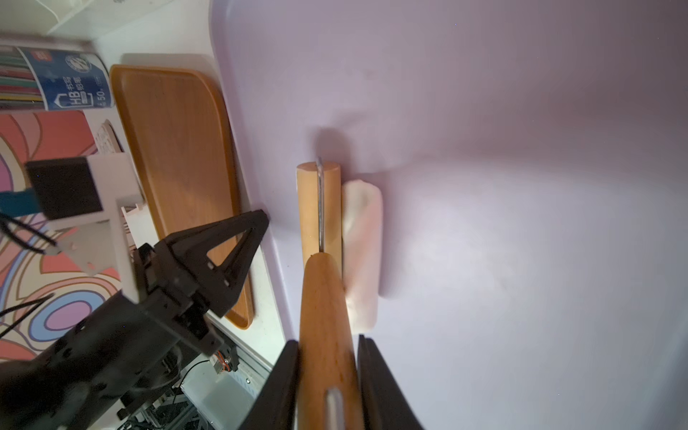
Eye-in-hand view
Work out how far point <359, 272> is from point <548, 242>.
1: 2.4 centimetres
2: 21.3 centimetres
3: 10.3 centimetres
4: 5.0 centimetres
Answer:
3
Work out how far point <309, 178> is from point <488, 261>.
1: 23.5 centimetres
2: 99.8 centimetres
3: 48.4 centimetres
4: 11.4 centimetres
Answer:
4
Work out how far point <595, 45> is from point <325, 214>.
1: 13.5 centimetres
2: 6.4 centimetres
Answer:
1
Does point <595, 45> lie farther from the camera than point <548, 242>?
1: No
2: Yes
Answer:
1
Compared with point <488, 261>, is point <359, 272> closer to the camera?
1: Yes
2: No
Answer:
2
